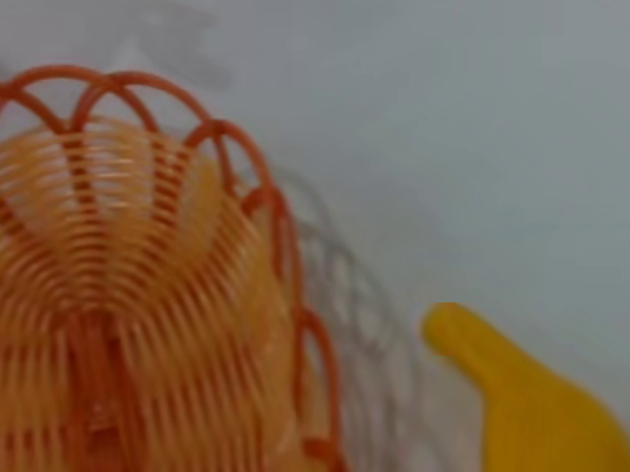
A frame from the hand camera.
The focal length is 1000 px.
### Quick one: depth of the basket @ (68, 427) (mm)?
251 millimetres

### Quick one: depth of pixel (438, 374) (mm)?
262 millimetres

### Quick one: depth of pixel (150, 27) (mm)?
352 millimetres

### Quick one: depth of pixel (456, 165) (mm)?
297 millimetres

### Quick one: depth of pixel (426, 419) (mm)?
257 millimetres

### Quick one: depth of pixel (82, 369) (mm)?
259 millimetres

